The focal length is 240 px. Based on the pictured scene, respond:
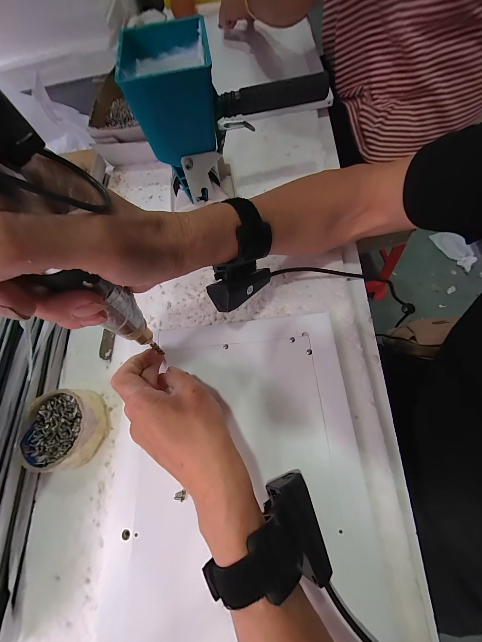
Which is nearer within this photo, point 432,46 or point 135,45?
point 135,45

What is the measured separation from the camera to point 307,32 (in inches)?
19.64

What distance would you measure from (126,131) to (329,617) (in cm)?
65.8

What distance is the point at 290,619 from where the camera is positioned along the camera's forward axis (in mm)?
143

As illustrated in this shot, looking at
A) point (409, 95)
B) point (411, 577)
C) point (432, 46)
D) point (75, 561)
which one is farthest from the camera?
point (409, 95)

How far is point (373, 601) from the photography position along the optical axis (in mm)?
199

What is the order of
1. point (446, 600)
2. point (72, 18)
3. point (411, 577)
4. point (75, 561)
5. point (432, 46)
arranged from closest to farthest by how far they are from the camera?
1. point (411, 577)
2. point (75, 561)
3. point (446, 600)
4. point (432, 46)
5. point (72, 18)

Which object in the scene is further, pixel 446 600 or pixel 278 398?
pixel 446 600

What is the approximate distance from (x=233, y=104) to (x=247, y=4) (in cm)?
44.6

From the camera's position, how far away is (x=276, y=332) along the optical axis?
29.5cm

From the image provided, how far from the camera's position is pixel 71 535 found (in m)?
0.26

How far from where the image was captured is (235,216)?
7.66 inches

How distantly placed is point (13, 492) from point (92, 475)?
0.08 metres

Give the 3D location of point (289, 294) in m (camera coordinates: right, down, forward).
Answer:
(0.065, -0.035, 0.325)

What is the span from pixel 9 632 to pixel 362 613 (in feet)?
1.09

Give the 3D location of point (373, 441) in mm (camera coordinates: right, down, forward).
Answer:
(136, 124, 248)

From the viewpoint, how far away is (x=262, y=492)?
22.6cm

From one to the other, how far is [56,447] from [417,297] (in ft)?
4.74

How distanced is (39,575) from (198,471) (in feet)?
0.81

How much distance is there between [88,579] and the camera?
0.802 feet

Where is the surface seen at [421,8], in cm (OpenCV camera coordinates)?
(29.3, -50.7, 39.2)

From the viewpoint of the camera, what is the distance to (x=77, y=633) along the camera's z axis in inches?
9.05

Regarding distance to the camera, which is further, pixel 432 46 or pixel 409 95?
pixel 409 95
